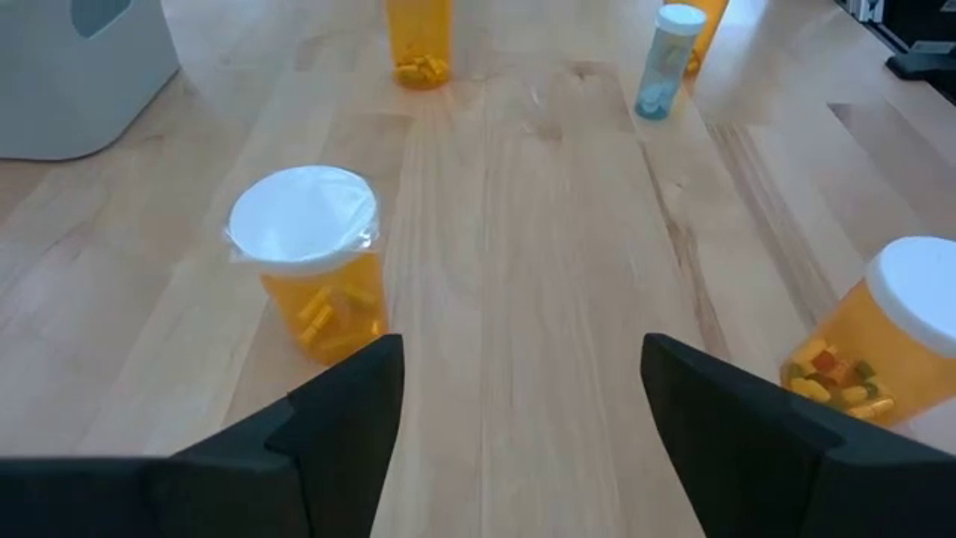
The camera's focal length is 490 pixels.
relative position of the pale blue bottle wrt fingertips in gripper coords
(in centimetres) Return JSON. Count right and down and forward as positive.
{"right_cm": 9.8, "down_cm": -9.0, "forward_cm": 20.4}

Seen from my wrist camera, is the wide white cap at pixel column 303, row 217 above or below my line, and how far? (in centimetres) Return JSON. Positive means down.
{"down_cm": -2.1}

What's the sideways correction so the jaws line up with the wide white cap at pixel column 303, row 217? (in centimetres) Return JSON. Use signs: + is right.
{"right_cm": -6.6}

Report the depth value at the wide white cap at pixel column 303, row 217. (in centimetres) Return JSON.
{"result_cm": 15.0}

